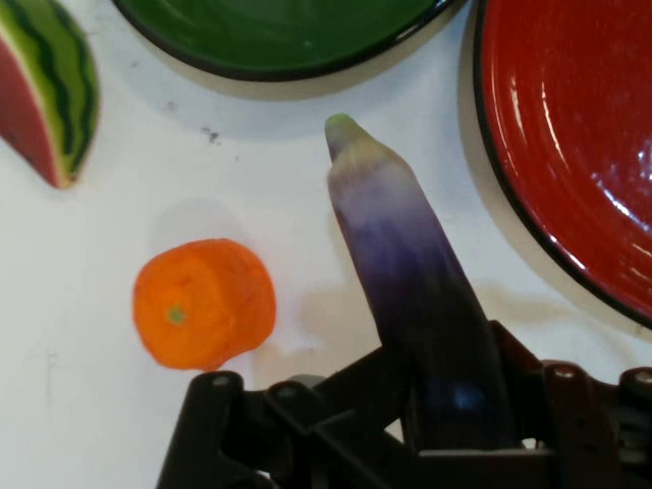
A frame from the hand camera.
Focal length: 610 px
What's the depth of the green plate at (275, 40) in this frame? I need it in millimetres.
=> It's 316 mm away.
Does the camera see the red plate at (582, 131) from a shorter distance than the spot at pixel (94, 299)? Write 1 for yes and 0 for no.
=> 1
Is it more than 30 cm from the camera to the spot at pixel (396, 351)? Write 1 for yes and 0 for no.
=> 0
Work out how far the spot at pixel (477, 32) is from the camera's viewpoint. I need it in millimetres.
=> It's 273 mm away.
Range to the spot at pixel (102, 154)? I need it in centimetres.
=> 35.2 cm.
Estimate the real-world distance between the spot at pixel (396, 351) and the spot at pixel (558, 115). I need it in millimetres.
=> Around 171 mm.
